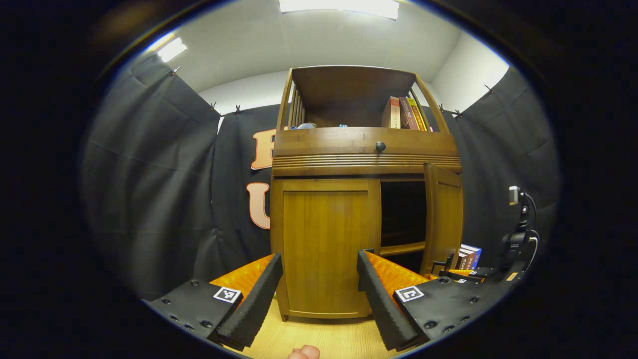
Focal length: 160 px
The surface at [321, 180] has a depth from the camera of 39.4 cm.
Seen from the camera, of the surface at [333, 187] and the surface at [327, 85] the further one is the surface at [327, 85].
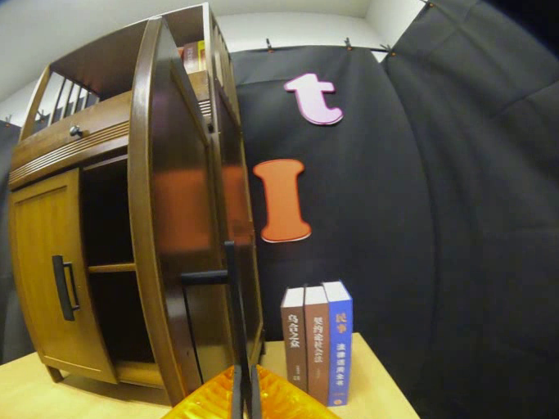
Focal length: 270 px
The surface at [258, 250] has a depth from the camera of 83.5 cm.
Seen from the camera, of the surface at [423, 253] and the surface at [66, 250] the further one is the surface at [423, 253].
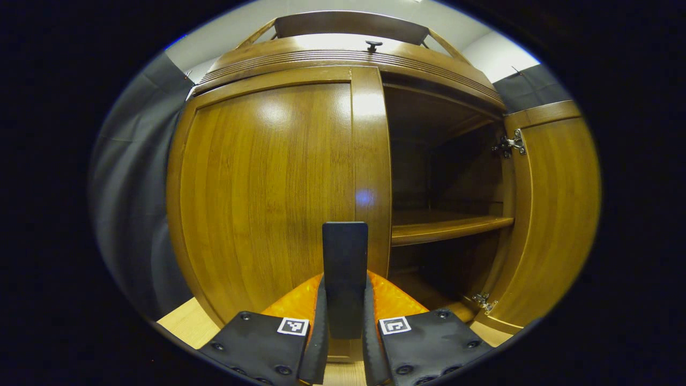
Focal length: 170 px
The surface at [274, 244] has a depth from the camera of 15.4 cm.
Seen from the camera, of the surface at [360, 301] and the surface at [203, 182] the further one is the surface at [203, 182].
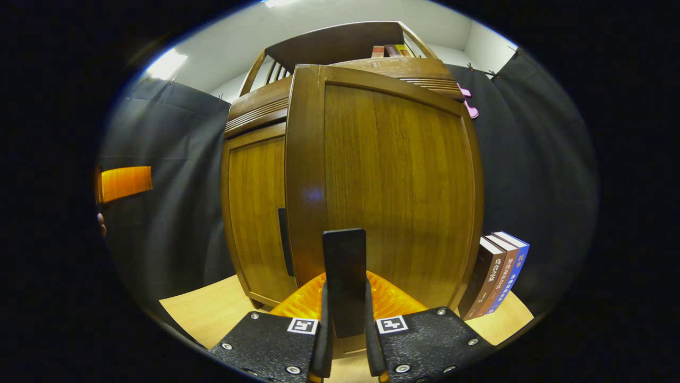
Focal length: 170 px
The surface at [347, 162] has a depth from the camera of 18.5 cm.
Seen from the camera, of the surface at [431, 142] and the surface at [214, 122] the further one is the surface at [214, 122].
